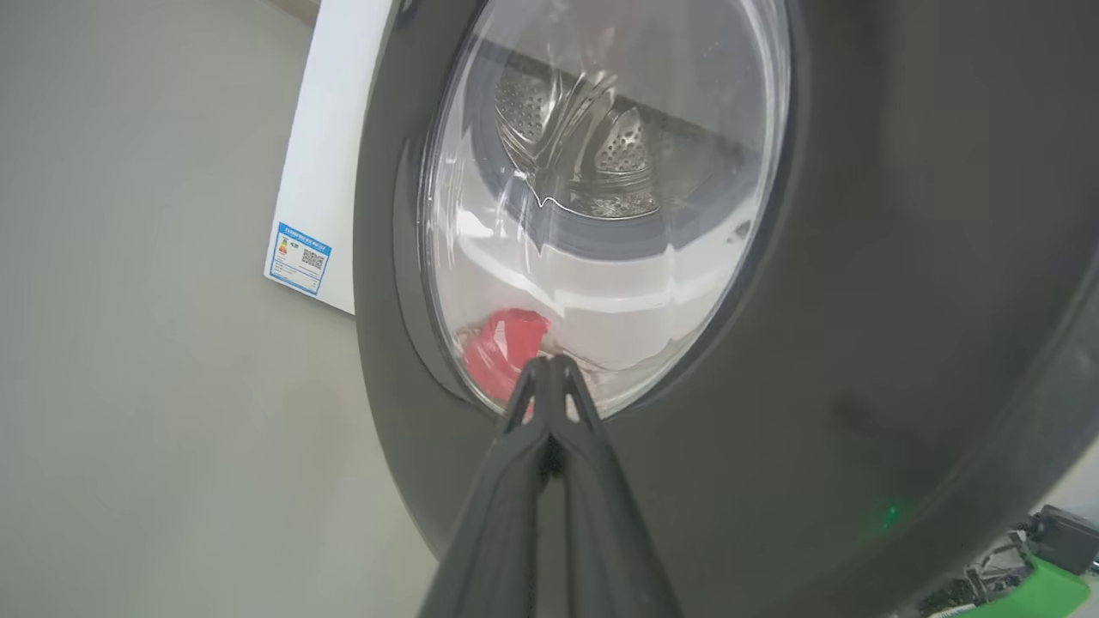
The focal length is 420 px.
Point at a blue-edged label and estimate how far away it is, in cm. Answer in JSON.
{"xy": [297, 257], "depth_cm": 57.2}
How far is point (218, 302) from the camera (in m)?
0.563
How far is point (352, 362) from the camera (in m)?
0.622
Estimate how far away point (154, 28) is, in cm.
74.0
